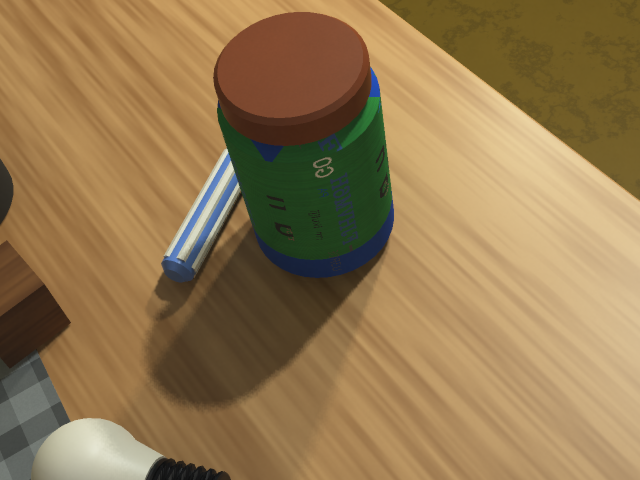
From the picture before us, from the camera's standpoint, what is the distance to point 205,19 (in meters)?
0.536

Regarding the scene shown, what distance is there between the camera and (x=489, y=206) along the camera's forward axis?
0.437 metres

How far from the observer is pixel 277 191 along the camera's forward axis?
0.372m

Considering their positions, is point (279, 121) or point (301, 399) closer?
point (279, 121)

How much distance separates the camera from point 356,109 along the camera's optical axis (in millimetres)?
352

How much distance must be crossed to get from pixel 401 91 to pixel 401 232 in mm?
88

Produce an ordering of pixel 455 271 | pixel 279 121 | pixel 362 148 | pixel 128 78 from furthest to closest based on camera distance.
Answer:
pixel 128 78
pixel 455 271
pixel 362 148
pixel 279 121

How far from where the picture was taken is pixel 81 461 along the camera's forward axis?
13.53 inches

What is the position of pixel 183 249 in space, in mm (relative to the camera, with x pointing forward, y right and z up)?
(425, -61, -4)

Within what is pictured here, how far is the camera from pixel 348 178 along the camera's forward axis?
1.216 ft

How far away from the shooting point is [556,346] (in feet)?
1.287

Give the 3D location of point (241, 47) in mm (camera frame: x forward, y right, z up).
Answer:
(365, -30, 74)

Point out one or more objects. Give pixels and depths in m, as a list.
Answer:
- screwdriver (202,222): 0.433 m

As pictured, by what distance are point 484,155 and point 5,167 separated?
23.9cm

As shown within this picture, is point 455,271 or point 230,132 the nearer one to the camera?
point 230,132

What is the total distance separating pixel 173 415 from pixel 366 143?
0.139m

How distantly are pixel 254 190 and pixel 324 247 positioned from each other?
41 millimetres

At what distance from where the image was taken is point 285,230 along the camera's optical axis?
0.394 meters
